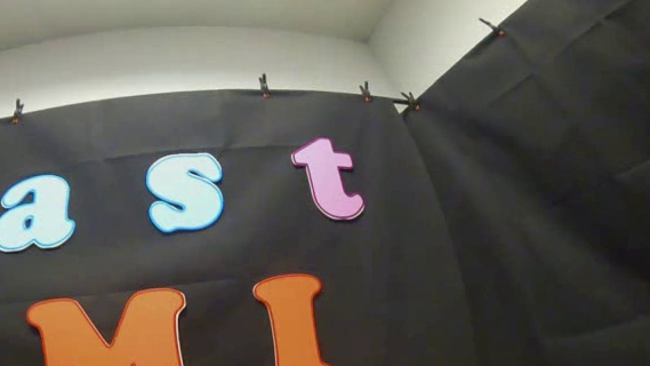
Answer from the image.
point-to-point distance the black cloth wall located at (540, 320)–the point at (293, 308): 0.66 m
camera-to-black cloth wall located at (540, 320) distance: 0.81 m
viewer distance to the point at (294, 217): 0.97 m
